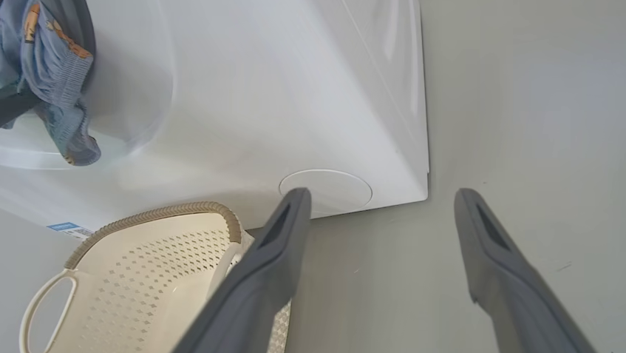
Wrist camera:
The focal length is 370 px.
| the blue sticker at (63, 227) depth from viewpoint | 0.592 metres |
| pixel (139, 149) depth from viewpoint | 0.390 metres |
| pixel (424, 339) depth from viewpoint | 0.374 metres |
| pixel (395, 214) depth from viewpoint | 0.460 metres |
